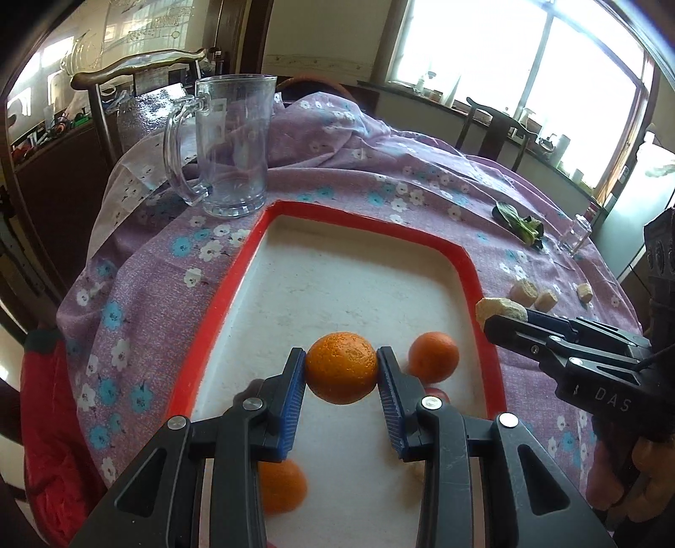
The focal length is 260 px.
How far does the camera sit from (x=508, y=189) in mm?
578

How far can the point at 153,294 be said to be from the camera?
0.178 m

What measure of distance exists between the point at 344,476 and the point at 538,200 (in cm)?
79.6

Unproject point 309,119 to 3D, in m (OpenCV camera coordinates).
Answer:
(-0.047, -0.246, 0.318)

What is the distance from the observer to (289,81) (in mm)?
1292

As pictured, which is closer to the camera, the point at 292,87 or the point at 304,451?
the point at 304,451

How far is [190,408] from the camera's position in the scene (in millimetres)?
121

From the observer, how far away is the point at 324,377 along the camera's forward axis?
103 millimetres

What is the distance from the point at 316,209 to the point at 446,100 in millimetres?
1566

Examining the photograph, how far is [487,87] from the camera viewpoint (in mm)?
1030

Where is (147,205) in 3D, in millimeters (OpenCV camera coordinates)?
(-233, -99, 235)

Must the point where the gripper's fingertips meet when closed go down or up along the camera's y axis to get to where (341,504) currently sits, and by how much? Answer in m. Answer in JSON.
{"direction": "down", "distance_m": 0.092}

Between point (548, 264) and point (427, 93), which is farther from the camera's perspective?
point (427, 93)

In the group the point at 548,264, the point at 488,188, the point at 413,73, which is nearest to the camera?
the point at 548,264

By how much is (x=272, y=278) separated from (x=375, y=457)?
158mm

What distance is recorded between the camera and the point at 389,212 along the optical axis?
32.4 centimetres

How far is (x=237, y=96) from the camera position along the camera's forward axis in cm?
16.8

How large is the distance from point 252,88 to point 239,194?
11.5 cm

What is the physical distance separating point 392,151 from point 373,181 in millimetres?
119

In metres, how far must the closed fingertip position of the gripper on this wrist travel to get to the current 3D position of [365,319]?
0.076

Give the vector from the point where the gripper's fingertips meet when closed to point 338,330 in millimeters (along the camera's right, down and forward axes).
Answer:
(-2, -3, 62)

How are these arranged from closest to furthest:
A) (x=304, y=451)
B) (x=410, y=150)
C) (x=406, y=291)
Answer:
(x=304, y=451) < (x=406, y=291) < (x=410, y=150)

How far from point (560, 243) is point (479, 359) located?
478 millimetres

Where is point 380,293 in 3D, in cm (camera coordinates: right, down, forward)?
(3.4, 0.4, 22.4)

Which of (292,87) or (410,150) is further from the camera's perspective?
(292,87)

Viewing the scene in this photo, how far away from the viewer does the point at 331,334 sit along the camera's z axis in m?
0.115

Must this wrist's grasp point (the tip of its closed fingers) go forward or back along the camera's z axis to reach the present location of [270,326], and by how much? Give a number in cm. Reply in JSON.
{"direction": "forward", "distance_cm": 5.3}
